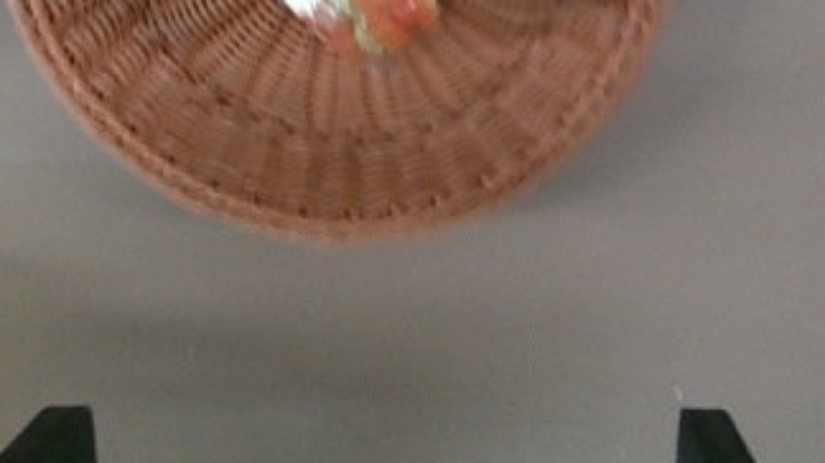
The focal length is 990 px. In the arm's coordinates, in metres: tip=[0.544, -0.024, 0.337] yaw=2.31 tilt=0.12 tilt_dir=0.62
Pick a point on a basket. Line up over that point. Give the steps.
Basket: at (513, 82)
Going straight down, the gripper lands at: (448, 22)
Error right in the image ≈ 0.030 m
Error up in the image ≈ -0.029 m
Image right, in the arm's axes = (cos(yaw), sin(yaw)) = (cos(2.31), sin(2.31)) = (-0.674, 0.739)
Image up, in the arm's axes = (-sin(yaw), cos(yaw)) = (-0.739, -0.674)
Move = error right × image right + error up × image up = 0.030 × (-0.674, 0.739) + (-0.029) × (-0.739, -0.674) = (0.001, 0.042) m
New position = tip + move = (0.544, -0.024) + (0.001, 0.042) = (0.545, 0.018) m
Length of the move = √(0.001² + 0.042²) = 0.042 m
Lined up to begin with (within 0.02 m)? 0.042 ≥ 0.02, so no
